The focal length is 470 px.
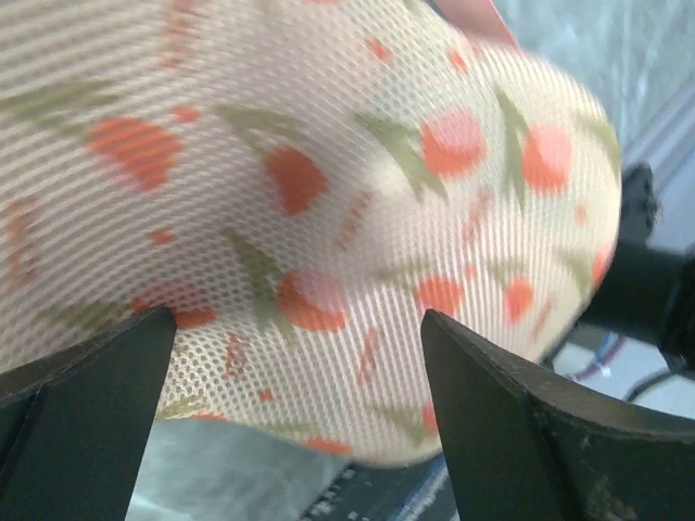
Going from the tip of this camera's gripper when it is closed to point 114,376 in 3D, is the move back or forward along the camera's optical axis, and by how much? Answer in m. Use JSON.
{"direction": "back", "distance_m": 0.043}

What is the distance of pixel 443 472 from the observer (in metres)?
0.30

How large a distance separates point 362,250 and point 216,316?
5.1cm

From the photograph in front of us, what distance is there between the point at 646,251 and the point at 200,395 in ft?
0.94

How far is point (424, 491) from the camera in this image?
0.29 meters

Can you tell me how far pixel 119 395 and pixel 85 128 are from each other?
0.210ft

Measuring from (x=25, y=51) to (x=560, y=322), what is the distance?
22.2cm

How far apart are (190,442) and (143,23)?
0.495 feet

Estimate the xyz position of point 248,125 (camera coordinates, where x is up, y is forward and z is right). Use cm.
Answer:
(3.6, 12.3, -2.7)

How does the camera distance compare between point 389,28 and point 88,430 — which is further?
point 389,28

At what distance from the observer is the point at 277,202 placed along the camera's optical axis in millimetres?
135

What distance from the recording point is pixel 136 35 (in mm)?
105

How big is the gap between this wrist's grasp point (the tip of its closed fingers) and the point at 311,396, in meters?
0.03

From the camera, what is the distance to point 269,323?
14.6cm

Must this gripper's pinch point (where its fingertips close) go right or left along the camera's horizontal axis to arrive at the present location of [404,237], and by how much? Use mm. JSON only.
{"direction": "right", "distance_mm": 36}

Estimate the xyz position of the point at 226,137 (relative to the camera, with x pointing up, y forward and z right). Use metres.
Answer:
(0.033, 0.122, -0.032)

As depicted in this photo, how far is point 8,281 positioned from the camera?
107 mm

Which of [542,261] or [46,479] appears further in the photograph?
[542,261]

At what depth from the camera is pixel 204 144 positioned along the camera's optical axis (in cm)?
12.1

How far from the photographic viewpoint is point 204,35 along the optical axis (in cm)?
11.2

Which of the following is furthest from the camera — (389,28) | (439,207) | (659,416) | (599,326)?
(599,326)

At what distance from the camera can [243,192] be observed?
130 millimetres

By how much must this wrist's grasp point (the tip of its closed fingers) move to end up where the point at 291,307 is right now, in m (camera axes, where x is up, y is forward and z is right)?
(0.003, 0.000, -0.001)

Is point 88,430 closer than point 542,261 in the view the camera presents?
Yes

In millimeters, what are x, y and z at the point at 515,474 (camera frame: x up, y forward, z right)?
(-37, 83, 29)

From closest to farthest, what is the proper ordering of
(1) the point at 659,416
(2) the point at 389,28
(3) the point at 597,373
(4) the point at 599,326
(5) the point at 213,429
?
(1) the point at 659,416 < (2) the point at 389,28 < (5) the point at 213,429 < (4) the point at 599,326 < (3) the point at 597,373

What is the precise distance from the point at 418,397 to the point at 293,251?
0.08 metres
